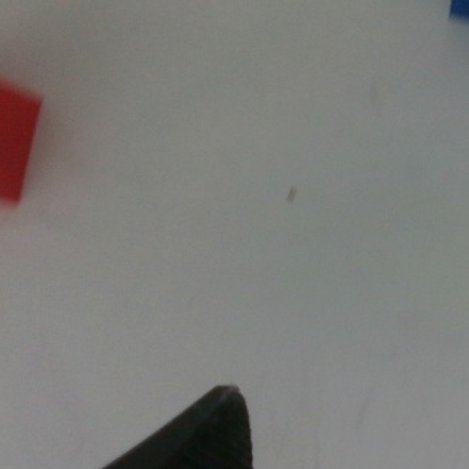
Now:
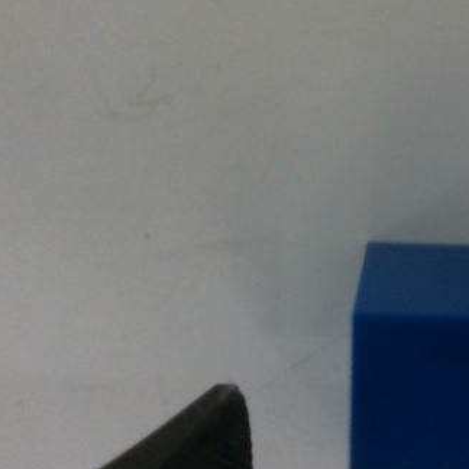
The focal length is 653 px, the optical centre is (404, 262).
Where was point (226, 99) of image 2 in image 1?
out of view
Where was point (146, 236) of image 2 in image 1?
out of view
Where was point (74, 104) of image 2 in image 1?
out of view
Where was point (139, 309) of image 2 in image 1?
out of view
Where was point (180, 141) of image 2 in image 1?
out of view
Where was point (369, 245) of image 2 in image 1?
out of view
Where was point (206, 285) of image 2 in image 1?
out of view
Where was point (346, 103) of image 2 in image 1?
out of view
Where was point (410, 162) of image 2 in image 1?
out of view
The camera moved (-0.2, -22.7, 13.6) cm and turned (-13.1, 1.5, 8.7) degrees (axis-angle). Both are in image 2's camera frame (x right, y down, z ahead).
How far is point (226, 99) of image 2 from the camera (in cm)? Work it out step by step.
Match in image 1: out of view, so can't triangulate
Depth by eye ≈ 13.5 cm
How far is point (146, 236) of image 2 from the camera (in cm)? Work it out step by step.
Match in image 1: out of view, so can't triangulate
Depth by eye ≈ 14.0 cm
